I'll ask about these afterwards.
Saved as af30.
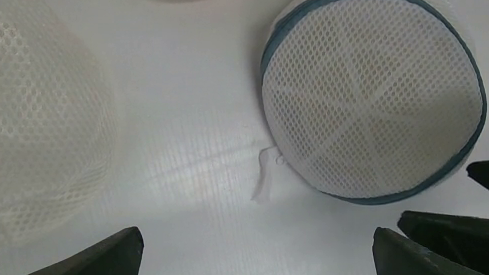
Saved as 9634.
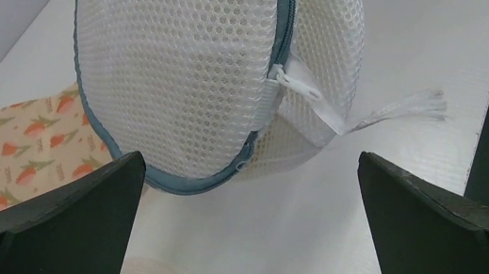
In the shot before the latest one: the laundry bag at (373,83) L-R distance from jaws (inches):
3 to the right
